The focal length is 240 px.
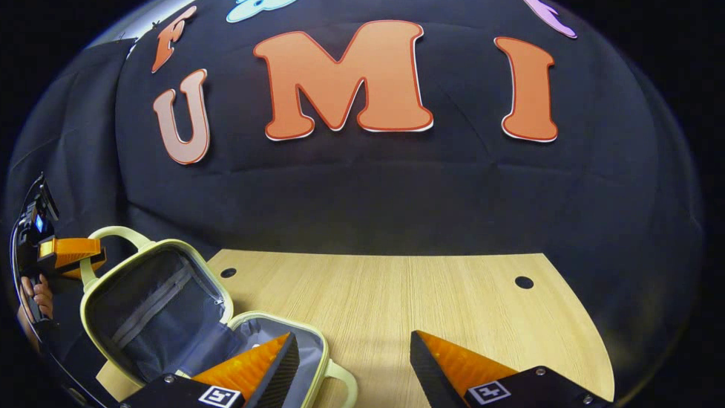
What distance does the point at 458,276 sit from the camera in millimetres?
541

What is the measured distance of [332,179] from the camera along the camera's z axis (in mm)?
533

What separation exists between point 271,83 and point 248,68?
0.086 metres

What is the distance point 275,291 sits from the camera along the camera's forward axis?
52.5cm

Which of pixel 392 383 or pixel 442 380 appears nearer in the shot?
pixel 442 380

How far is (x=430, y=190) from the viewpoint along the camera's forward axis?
0.518 m

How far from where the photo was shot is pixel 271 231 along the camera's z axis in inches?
24.96

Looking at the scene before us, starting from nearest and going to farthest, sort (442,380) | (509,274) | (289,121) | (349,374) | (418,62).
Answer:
(442,380), (349,374), (418,62), (289,121), (509,274)

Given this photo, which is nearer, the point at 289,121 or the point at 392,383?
the point at 392,383

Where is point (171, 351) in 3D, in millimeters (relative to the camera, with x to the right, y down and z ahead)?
(-331, 271, 229)

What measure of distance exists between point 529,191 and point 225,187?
773 mm

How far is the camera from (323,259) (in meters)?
0.653

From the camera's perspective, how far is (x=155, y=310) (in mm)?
243

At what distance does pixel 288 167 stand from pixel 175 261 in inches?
13.11

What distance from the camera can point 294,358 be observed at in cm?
11.5

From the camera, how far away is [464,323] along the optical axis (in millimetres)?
394

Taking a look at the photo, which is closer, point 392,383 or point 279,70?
point 392,383

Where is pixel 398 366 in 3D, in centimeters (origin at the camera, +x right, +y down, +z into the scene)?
(6.8, 30.7, 31.3)

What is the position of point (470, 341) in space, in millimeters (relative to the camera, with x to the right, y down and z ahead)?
(213, 283, 346)

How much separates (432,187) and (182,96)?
710 mm

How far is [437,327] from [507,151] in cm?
43.9

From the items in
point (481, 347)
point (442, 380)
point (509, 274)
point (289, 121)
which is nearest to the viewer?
point (442, 380)

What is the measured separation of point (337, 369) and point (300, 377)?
70 mm
